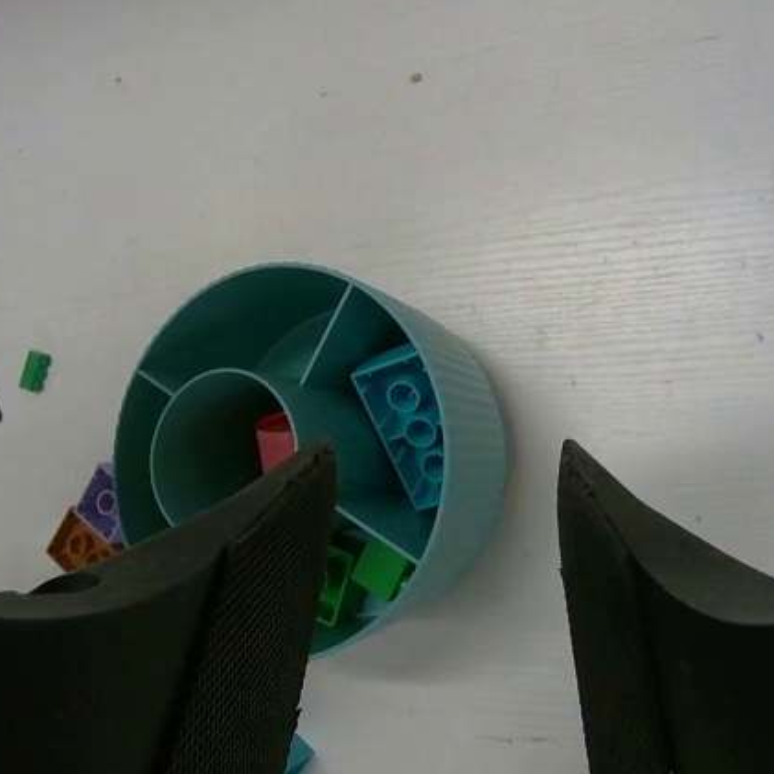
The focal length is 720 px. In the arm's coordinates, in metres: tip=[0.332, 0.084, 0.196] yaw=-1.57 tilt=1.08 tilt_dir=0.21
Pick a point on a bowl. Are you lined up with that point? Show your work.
Bowl: at (471, 418)
Spot straight below the gripper: (606, 473)
Gap right in the image ≈ -0.038 m
Gap up in the image ≈ 0.019 m
Image right, in the arm's axes = (cos(yaw), sin(yaw)) = (cos(-1.57), sin(-1.57)) = (0.001, -1.000)
Image up, in the arm's axes = (-sin(yaw), cos(yaw)) = (1.000, 0.001)
Move = gap right × image right + gap up × image up = -0.038 × (0.001, -1.000) + 0.019 × (1.000, 0.001) = (0.019, 0.038) m
Goal = tip + move = (0.332, 0.084) + (0.019, 0.038) = (0.351, 0.122) m
Distance to move = √(0.019² + 0.038²) = 0.042 m
Lined up (within 0.02 m)? 0.042 ≥ 0.02, so no
